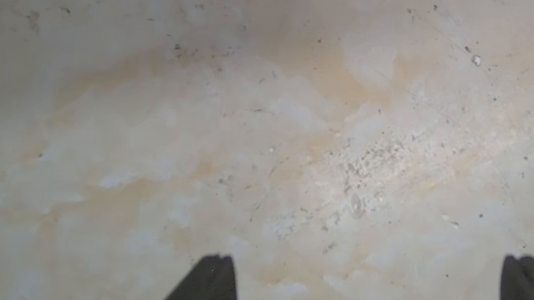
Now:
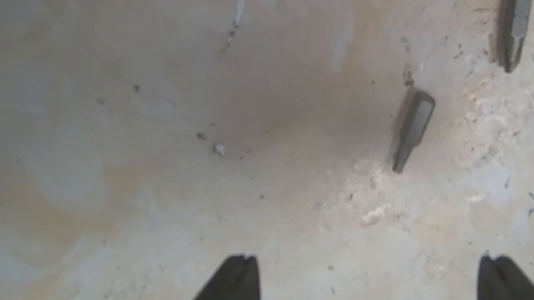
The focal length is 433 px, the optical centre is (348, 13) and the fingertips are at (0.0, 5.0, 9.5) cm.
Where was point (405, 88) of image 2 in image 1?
out of view
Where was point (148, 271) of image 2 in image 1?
[403, 138]
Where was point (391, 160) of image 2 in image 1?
out of view
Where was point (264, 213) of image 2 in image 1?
[493, 111]
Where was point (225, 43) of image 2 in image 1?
out of view
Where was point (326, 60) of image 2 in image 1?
out of view
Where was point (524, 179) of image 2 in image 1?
out of view
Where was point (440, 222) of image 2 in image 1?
out of view
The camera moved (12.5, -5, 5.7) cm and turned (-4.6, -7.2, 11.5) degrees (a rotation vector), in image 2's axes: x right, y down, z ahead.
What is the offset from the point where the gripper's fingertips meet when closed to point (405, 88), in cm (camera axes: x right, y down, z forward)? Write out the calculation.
Same point in image 1: out of view, so can't triangulate
Estimated depth ≈ 13.0 cm
Right of the camera ≈ 1.7 cm
Down from the camera ≈ 2.1 cm
Offset = (right, down, depth) − fingertips = (1.7, 2.1, 13.0) − (0.0, 5.0, 9.5) = (1.7, -2.9, 3.5) cm
Between the fingers? no
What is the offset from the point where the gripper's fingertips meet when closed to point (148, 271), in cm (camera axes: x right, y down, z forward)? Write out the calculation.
Same point in image 1: (403, 138)
Lens distortion: small
Without the rotation = (403, 138) rotated by (4.6, 7.2, -11.5) degrees = (478, 85)
Shift in x = 478 − 148 = 330 px
Pixels from centre = 478 − 348 = 130 px
Depth = (focal length × move right − pixels from centre × move ahead) / shift = (433 × 12.5 − 130 × 5.7) / 330 = (5412.5 − 741) / 330 = 4671.5 / 330 = 14.2 cm
Right of the camera ≈ -6.6 cm
Down from the camera ≈ 7.9 cm
Offset = (right, down, depth) − fingertips = (-6.6, 7.9, 14.2) − (0.0, 5.0, 9.5) = (-6.6, 2.9, 4.7) cm
Between the fingers? no
